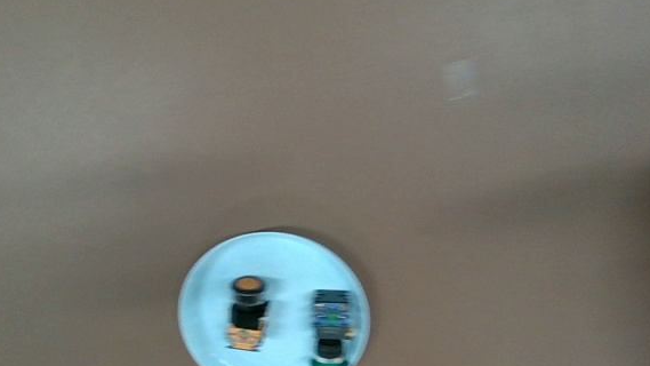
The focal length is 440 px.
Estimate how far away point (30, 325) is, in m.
0.48
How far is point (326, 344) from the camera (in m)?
0.42
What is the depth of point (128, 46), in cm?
38.4
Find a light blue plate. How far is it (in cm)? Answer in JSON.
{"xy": [295, 265], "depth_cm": 43.2}
